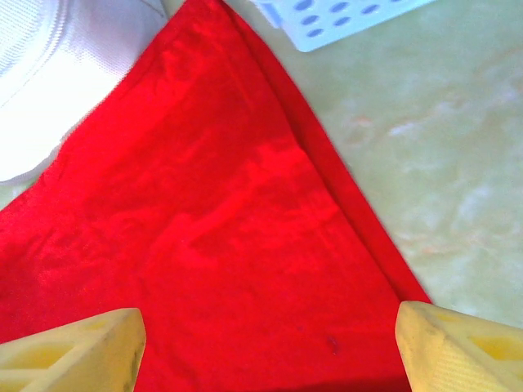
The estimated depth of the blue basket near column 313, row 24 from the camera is 6.4 in.
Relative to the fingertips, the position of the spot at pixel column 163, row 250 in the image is higher.
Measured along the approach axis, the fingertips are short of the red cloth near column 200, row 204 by 5.1 in.
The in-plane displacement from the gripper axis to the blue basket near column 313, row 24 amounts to 0.9 in right and 3.3 in up.
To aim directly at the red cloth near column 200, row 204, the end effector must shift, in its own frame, down.
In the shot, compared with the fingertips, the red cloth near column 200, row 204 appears higher.
